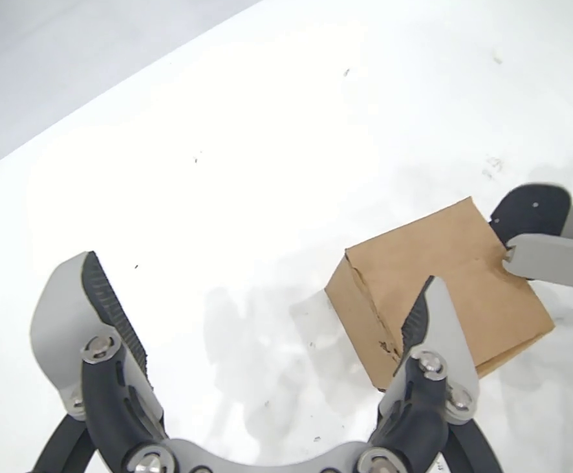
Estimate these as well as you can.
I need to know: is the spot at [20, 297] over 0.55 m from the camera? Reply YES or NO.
NO.
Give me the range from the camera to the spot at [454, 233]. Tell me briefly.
Looking through the camera, the spot at [454, 233] is about 17.5 cm away.
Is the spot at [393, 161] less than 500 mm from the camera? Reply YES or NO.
YES.
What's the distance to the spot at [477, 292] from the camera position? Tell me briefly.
Looking through the camera, the spot at [477, 292] is about 16.1 cm away.
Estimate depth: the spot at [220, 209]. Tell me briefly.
The spot at [220, 209] appears at a camera distance of 27.0 cm.
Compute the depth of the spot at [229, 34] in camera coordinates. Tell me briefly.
In camera coordinates, the spot at [229, 34] has a depth of 35.8 cm.
